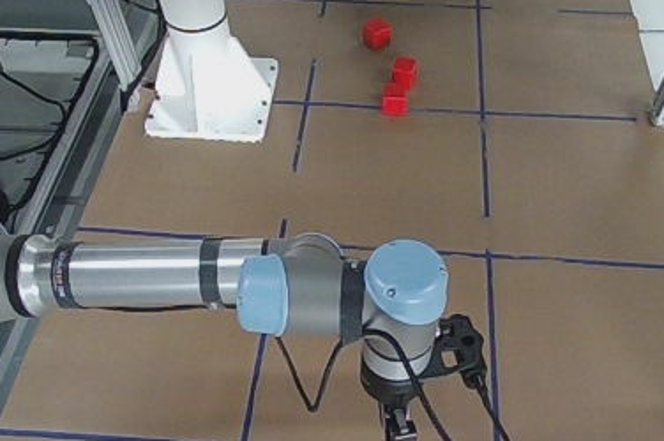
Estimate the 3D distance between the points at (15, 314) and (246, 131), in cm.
77.2
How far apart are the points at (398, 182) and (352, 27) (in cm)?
53.4
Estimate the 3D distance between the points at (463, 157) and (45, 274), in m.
0.907
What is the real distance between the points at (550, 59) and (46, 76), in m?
2.049
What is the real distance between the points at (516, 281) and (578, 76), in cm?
62.4
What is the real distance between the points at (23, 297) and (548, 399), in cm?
78.3
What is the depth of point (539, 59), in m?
1.579
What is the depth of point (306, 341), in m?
1.131
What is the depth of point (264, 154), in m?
1.390
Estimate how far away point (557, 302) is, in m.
1.182
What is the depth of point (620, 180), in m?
1.352
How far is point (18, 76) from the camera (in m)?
2.601
